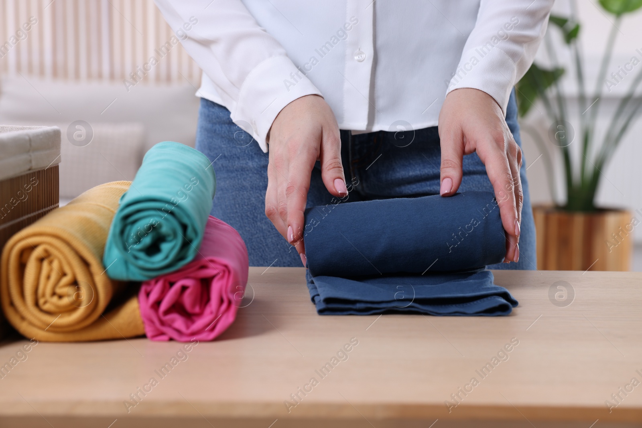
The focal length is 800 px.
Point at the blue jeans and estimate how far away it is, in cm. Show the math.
Location: (360, 167)
Edge pixels: (216, 175), (527, 185)
Apparent span = sqrt((527 - 216)^2 + (185 - 175)^2) = 311 px
Actual span: about 38.9 cm
Distance from the camera = focal length * actual span / apparent span = 800 * 38.9 / 311 = 100.1 cm
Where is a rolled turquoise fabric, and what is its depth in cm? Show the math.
Location: (160, 214)
Edge pixels: (126, 280), (194, 149)
Apparent span = sqrt((194 - 126)^2 + (280 - 149)^2) = 148 px
Actual span: about 12.2 cm
Distance from the camera = focal length * actual span / apparent span = 800 * 12.2 / 148 = 65.9 cm
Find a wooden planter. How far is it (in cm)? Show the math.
Location: (584, 239)
Edge pixels: (538, 238), (632, 239)
Apparent span = sqrt((632 - 538)^2 + (239 - 238)^2) = 94 px
Actual span: about 25.4 cm
Distance from the camera = focal length * actual span / apparent span = 800 * 25.4 / 94 = 216.2 cm
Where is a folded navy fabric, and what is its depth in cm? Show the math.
Location: (407, 255)
Edge pixels: (307, 257), (504, 253)
Apparent span = sqrt((504 - 307)^2 + (257 - 253)^2) = 197 px
Actual span: about 19.3 cm
Distance from the camera = focal length * actual span / apparent span = 800 * 19.3 / 197 = 78.4 cm
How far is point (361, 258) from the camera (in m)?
0.780
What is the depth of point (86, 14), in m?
2.827
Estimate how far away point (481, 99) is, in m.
0.866
